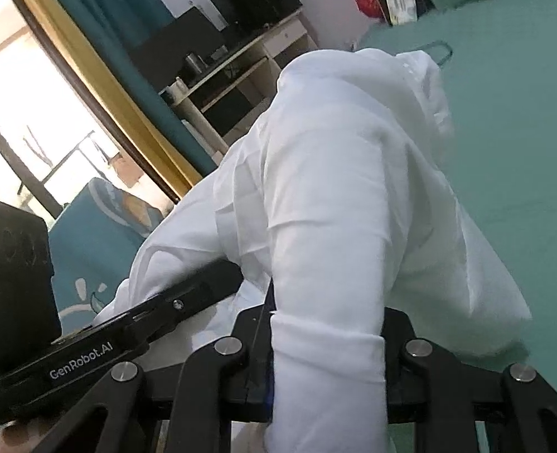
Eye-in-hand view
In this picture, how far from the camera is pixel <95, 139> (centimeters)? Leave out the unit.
264.7
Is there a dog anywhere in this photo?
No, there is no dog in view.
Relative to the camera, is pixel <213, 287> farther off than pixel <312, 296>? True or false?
True.
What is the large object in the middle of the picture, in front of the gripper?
It is a piece of bunched-up white fabric.
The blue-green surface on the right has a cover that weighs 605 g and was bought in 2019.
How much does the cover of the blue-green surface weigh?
The cover weighs 605 g.
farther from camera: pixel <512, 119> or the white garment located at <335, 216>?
pixel <512, 119>
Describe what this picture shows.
A black gripper holds up a bunched white cloth beside a plain blue-green surface, with a curtain and shelving in the background.
